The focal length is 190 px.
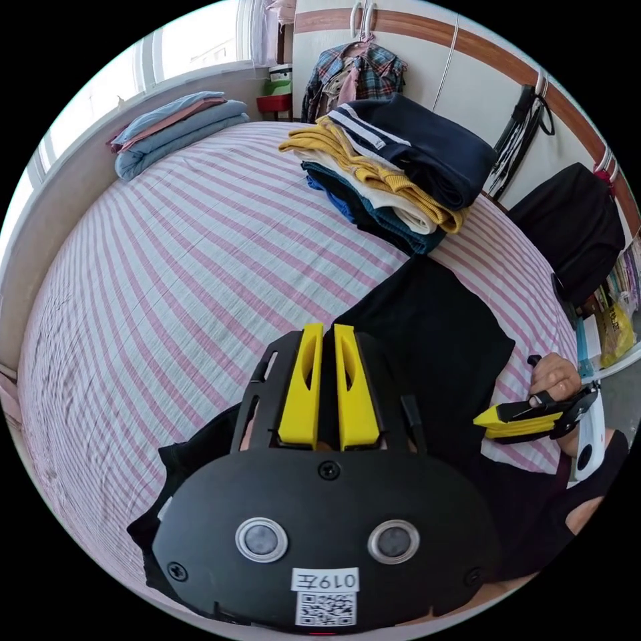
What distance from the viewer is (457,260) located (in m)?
0.25

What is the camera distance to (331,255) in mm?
235

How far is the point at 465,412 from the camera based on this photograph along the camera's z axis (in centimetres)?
17.0

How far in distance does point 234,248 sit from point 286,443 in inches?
9.93

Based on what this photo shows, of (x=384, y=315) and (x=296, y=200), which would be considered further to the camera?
(x=296, y=200)

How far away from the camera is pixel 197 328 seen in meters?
0.19

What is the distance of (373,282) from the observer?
225 mm

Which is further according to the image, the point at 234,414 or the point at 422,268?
the point at 422,268

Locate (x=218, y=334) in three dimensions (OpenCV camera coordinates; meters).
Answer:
(-0.119, 0.011, 0.190)

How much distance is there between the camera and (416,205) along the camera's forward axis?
0.18 metres

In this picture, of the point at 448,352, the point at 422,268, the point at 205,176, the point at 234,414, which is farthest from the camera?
the point at 205,176

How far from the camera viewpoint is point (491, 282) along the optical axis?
236 mm

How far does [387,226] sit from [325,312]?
14.8 centimetres

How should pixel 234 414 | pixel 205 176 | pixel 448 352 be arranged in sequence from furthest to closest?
pixel 205 176 → pixel 448 352 → pixel 234 414

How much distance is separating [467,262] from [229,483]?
1.197 ft

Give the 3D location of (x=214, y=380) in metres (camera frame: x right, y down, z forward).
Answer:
(-0.117, 0.059, 0.174)

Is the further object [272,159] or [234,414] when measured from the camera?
[272,159]

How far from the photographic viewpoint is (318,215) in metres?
0.26

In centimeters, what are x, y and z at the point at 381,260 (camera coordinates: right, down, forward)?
(7.6, -8.7, 23.8)

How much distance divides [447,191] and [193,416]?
0.37 m

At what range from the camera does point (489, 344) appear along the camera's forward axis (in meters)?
0.19

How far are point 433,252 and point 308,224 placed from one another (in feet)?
0.64

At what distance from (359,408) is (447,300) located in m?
0.21
